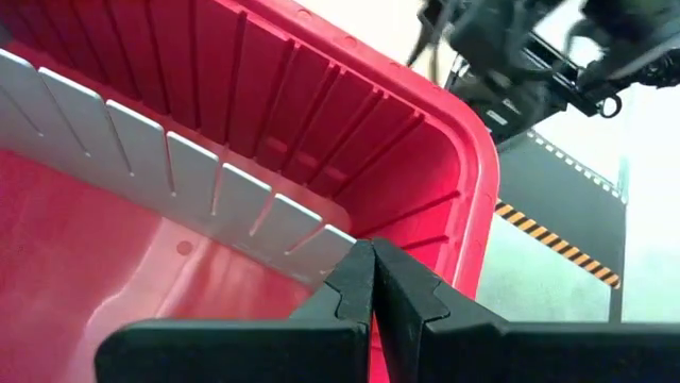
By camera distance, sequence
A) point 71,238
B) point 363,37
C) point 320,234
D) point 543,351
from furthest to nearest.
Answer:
point 363,37, point 71,238, point 320,234, point 543,351

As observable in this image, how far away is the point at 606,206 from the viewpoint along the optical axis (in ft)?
5.52

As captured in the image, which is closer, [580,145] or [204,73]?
[204,73]

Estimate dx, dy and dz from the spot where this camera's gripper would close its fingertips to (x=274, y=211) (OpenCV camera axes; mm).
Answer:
(-52, -9, 106)

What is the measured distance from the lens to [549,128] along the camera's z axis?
1.71 meters

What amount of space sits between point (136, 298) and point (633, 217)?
2.20 meters

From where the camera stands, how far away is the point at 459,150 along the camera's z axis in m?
0.23

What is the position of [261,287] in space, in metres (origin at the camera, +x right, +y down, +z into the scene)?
(-0.079, 0.091, 0.337)

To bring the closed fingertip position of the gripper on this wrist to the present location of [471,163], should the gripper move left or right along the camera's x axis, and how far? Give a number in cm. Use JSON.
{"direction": "right", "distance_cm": 7.3}

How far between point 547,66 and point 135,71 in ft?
2.06

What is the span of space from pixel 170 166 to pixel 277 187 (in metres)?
0.16

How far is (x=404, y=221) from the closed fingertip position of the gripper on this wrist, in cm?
16.8

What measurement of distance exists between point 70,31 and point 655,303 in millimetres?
2245

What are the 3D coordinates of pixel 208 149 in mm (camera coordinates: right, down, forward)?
(-139, -47, 357)

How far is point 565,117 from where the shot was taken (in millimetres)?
1783

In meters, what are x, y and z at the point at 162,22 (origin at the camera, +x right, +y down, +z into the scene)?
(-0.129, -0.123, 0.244)

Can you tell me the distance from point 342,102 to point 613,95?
564 mm

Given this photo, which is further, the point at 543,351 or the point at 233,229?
the point at 233,229

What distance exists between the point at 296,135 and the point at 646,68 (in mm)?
555

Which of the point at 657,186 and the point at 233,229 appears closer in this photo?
the point at 233,229

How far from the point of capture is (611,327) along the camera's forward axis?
0.04 metres

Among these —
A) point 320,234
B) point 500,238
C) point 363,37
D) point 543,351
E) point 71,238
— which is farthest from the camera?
point 500,238

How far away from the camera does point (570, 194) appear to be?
1.62 meters

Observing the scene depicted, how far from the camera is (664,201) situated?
186.2cm

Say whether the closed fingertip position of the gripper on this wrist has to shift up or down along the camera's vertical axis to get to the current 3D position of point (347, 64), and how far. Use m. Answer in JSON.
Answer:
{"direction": "up", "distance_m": 0.103}

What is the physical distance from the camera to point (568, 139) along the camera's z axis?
173.6 centimetres

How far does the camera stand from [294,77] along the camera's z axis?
246 mm
